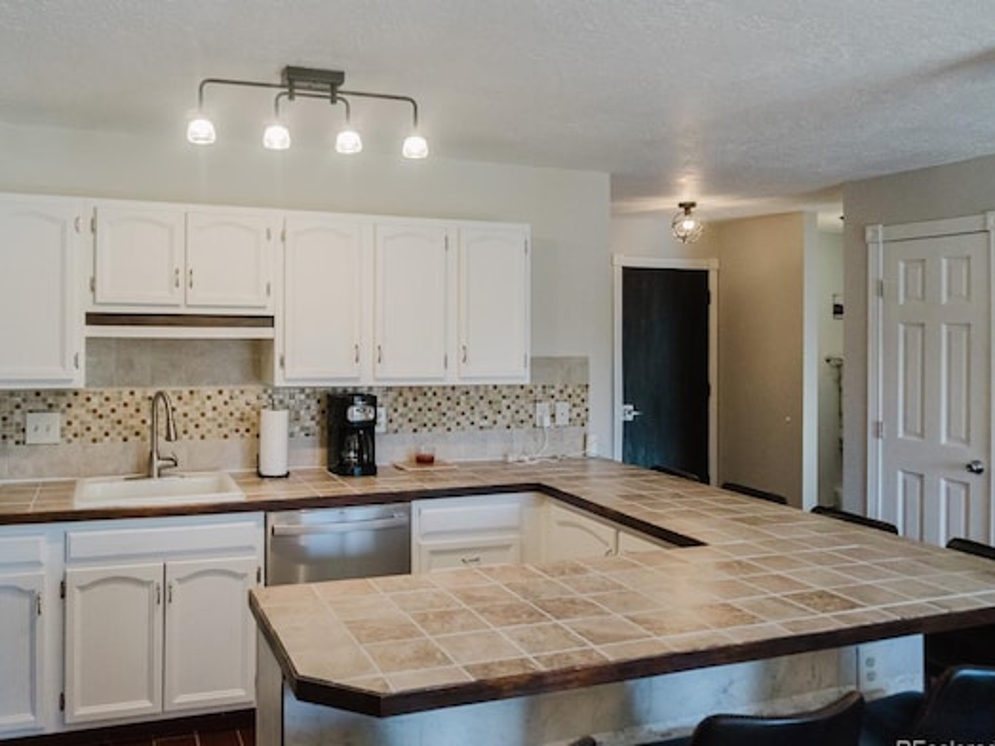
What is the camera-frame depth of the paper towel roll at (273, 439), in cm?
363.3
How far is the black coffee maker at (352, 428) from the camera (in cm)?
378.9
